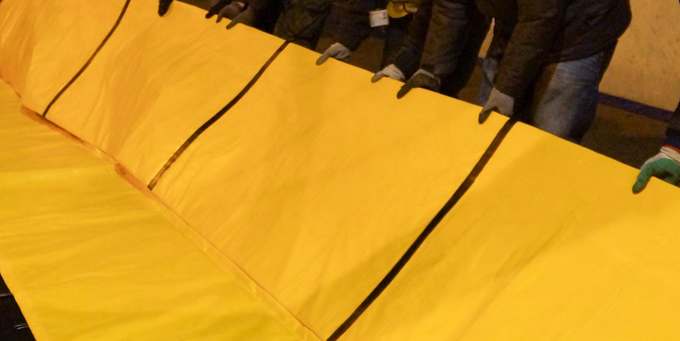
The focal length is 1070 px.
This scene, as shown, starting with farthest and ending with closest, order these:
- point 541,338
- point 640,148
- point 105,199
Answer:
point 640,148
point 105,199
point 541,338

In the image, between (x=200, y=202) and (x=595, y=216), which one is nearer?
(x=595, y=216)

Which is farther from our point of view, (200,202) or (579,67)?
(200,202)

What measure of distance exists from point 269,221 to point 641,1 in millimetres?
3859

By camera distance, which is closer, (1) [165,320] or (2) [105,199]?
(1) [165,320]

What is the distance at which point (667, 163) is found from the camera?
2666 mm

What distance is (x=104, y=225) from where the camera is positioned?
4.21m

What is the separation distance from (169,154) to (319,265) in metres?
1.42

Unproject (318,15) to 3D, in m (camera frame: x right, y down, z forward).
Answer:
(-0.11, -0.77, 5.28)

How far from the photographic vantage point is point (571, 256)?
262 cm

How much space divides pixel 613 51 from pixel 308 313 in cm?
135

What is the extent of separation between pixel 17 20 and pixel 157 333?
432cm

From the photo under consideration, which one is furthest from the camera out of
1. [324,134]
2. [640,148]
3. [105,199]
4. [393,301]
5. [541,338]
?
[640,148]

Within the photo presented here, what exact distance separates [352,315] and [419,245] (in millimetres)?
292

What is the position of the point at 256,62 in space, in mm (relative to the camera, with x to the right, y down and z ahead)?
(-356, -462, 4564)

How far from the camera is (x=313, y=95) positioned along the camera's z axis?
13.1 ft

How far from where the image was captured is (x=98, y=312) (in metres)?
3.44

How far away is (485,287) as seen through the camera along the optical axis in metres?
2.80

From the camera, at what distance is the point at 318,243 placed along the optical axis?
348 cm

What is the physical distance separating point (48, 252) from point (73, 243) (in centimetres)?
12

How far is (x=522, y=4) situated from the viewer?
129 inches

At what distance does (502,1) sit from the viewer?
138 inches

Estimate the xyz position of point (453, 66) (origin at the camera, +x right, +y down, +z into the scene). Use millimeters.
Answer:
(416, -380, 3884)
